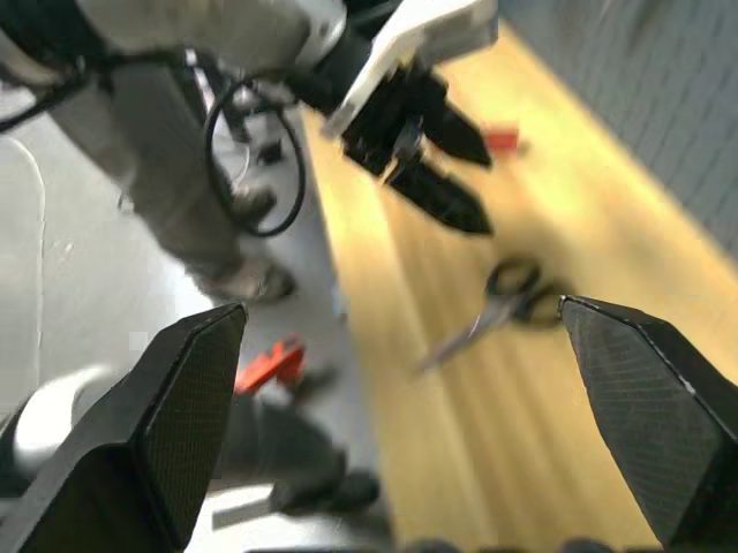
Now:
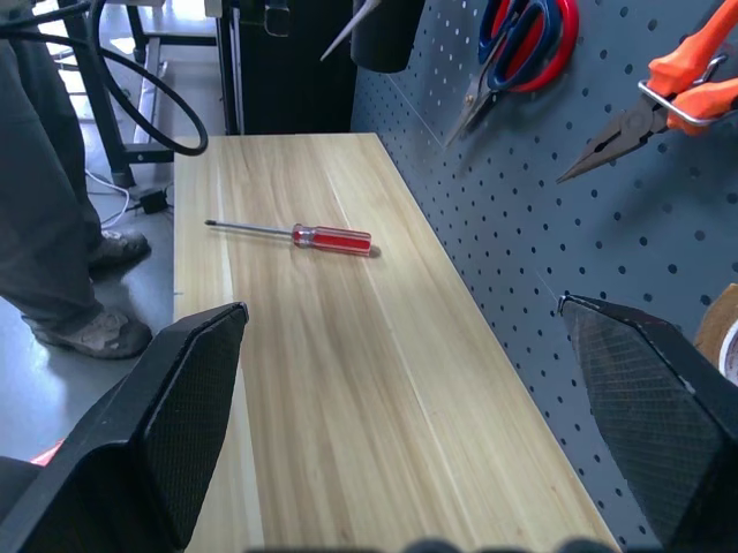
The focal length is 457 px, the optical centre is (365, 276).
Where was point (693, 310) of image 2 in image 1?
out of view
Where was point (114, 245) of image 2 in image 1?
[246, 199]
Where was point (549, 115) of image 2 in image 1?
out of view
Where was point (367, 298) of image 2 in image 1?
[522, 201]
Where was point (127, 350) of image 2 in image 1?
[273, 294]
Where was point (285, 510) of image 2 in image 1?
[473, 418]
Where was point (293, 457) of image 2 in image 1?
[472, 368]
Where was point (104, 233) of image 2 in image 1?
[234, 191]
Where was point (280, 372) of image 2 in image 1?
[444, 286]
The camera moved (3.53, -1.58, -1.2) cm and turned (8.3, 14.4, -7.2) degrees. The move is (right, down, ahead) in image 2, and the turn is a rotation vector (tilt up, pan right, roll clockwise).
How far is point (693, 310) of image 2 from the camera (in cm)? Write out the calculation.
Same point in image 1: out of view, so can't triangulate
Depth by eye ≈ 24.1 cm
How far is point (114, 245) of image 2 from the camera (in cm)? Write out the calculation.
Same point in image 1: (246, 199)
Lens distortion: small
With the camera's turn undone = (246, 199) rotated by (-8.3, -14.4, 7.2) degrees = (123, 239)
Disparity in x = 123 − 114 = 9 px, too small to triangulate
Depth by eye ≈ 115.8 cm
